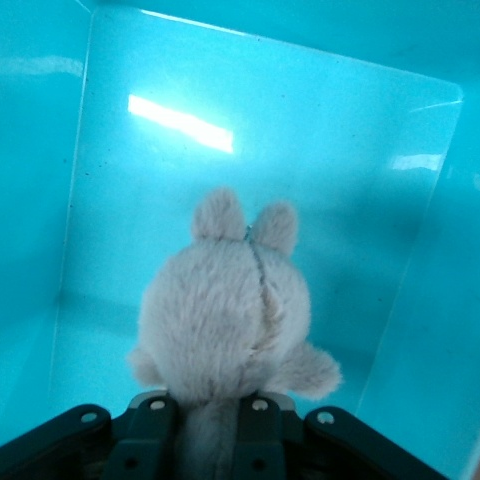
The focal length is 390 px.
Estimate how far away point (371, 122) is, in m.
0.228
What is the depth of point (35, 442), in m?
0.099
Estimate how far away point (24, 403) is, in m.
0.246
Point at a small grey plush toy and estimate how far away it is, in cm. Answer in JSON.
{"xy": [224, 320], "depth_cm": 12.6}
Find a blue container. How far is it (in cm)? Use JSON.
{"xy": [82, 122], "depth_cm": 23.2}
